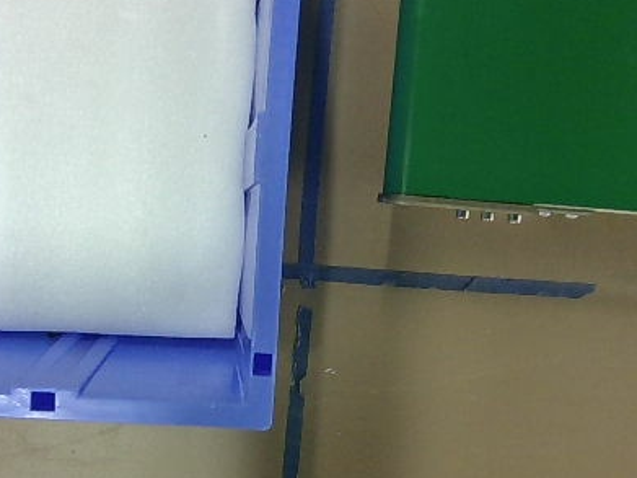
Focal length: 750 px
Operator: dist the point at (540, 168) to the point at (119, 420)? Measure in cm. Tell me briefly.
Robot: It's about 24.8 cm.
Operator: Who's closer to the camera, the point at (295, 473) or the point at (35, 62)? Tell me briefly.
Robot: The point at (35, 62) is closest.
Operator: Work out how far the point at (35, 62) is from the point at (261, 452). Measure in cm. Tell me briefly.
Robot: I'd say 26.8 cm.
Operator: the depth at the point at (540, 168)? Measure in cm. Tell me briefly.
Robot: Close to 40.8 cm.
Operator: Find the depth of the point at (323, 8). Measure in cm. Tell me briefly.
Robot: I'd say 46.1 cm.
Operator: Where along the depth axis is the point at (261, 452), counting from the camera? Measure in cm. Tell me briefly.
Robot: About 46.9 cm from the camera.
Operator: Which sits further from the lens, the point at (365, 72) or the point at (119, 420)? Tell me briefly.
Robot: The point at (365, 72) is further away.
